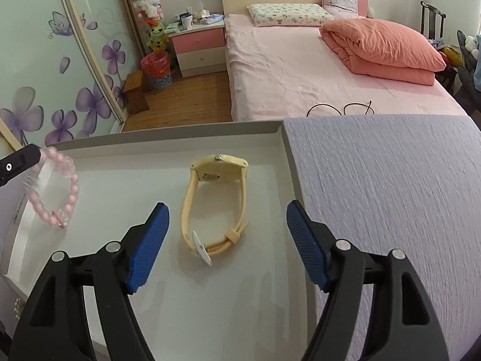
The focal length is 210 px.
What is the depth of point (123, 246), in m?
0.072
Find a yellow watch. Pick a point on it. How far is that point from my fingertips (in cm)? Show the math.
Where the fingertips would meet: pixel (229, 208), depth ≈ 12.9 cm
Yellow watch: pixel (218, 168), depth ≈ 16.5 cm
Forward = object depth − fingertip depth = 16.5 − 12.9 = 3.6 cm
Right of the fingertips ≈ -0.9 cm
Down from the fingertips ≈ -2.3 cm
Distance = √(forward² + right² + down²) = √(3.6² + (-0.9)² + (-2.3)²) = 4.4 cm
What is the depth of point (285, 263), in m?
0.134
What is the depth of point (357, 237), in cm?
13.8
